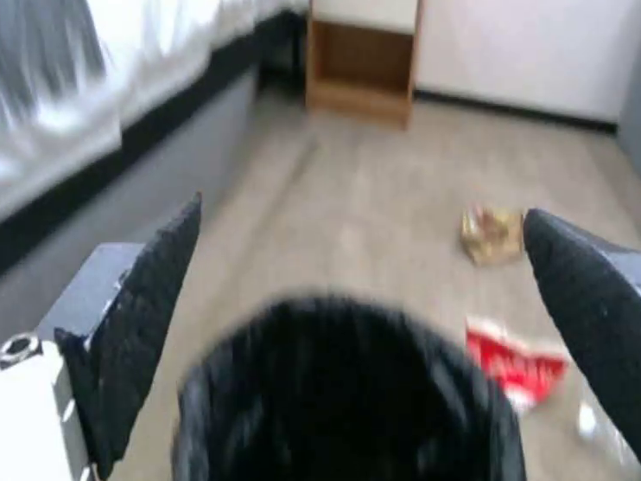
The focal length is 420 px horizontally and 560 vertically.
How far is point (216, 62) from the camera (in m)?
1.043
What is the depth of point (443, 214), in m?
1.152
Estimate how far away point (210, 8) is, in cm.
83.3
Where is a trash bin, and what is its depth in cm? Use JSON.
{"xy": [333, 395], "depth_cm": 44.3}
